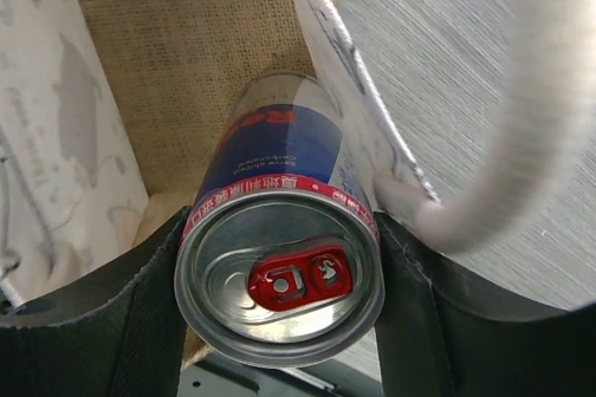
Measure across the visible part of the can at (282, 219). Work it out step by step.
Real span ≈ 4.6 cm
Edge pixels: (184, 231), (370, 210)
Apparent span = √((370 - 184)² + (231 - 210)²) = 187 px
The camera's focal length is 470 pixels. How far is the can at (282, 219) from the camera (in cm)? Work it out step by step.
Distance from the camera = focal length · real span / apparent span = 470 · 4.6 / 187 = 11.6 cm
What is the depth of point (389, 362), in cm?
11.3
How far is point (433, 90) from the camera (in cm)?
28.0
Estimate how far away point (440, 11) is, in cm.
26.1
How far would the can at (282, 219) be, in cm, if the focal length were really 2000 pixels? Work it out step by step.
Distance from the camera = focal length · real span / apparent span = 2000 · 4.6 / 187 = 49.2 cm
